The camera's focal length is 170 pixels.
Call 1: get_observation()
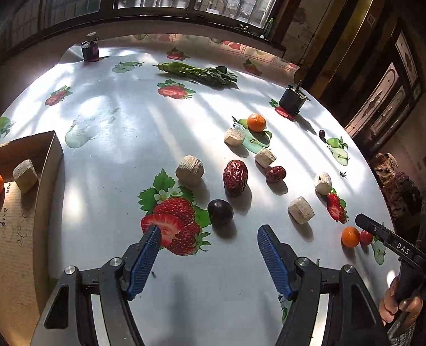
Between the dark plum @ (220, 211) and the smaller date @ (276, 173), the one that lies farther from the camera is the smaller date.
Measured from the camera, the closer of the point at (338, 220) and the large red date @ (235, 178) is the large red date @ (235, 178).
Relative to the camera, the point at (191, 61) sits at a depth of 44.1 cm.
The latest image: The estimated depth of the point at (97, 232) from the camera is 12.7 cm.
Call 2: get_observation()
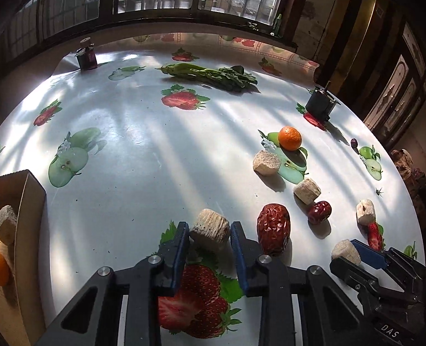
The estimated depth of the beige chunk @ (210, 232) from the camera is 10.7 cm.
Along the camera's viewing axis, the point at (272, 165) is 16.6 cm out.
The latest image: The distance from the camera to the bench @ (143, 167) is 15.6 cm.
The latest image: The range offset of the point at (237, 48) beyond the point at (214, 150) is 23.3 cm.
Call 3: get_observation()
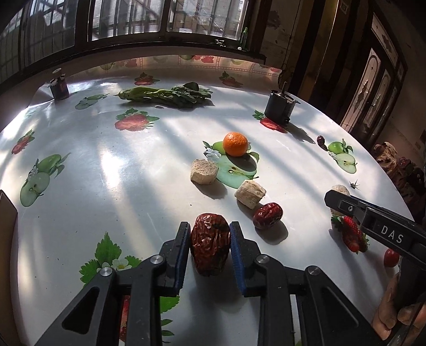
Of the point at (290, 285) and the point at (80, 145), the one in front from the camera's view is the point at (290, 285).
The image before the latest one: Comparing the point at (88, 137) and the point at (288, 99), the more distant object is the point at (288, 99).
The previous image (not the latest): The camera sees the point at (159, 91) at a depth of 25.0 cm.
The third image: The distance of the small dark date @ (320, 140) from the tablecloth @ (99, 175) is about 38.6 cm.
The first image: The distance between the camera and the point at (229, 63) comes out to 50.1 cm.
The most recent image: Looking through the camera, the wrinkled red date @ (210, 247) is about 10.0 cm away.
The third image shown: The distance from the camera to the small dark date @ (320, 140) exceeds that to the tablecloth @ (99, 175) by 14.3 cm.
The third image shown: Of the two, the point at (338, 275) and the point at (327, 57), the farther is the point at (327, 57).
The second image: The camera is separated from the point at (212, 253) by 12.1 cm.
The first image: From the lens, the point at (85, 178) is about 15.4 cm away.
